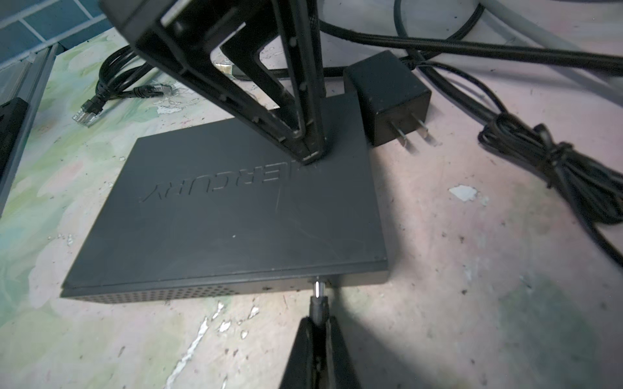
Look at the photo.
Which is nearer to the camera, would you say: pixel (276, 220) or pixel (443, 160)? pixel (276, 220)
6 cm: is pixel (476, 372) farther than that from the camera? Yes.
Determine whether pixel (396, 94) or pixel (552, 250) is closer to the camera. pixel (552, 250)
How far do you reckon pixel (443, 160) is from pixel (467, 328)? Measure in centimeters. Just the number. 8.1
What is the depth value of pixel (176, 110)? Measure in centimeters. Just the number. 21.3
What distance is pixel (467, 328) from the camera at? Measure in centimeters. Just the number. 8.9
